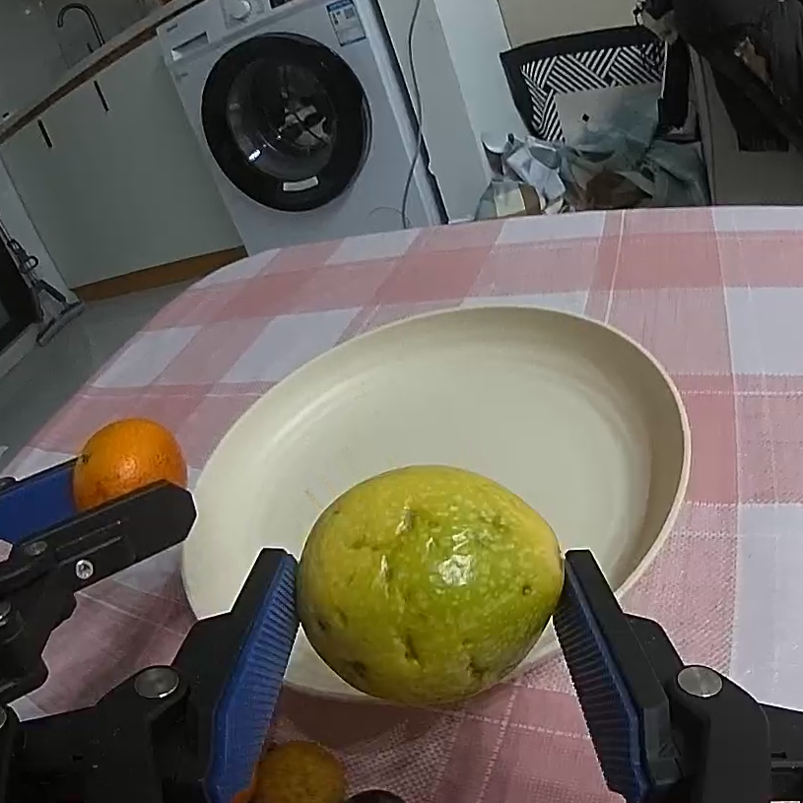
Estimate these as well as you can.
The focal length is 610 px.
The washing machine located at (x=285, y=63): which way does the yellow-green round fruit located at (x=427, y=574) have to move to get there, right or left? left
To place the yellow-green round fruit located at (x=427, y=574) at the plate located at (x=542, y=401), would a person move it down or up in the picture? up
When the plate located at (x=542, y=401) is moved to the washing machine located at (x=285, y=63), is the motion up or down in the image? up
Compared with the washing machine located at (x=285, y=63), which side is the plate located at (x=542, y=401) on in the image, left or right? right
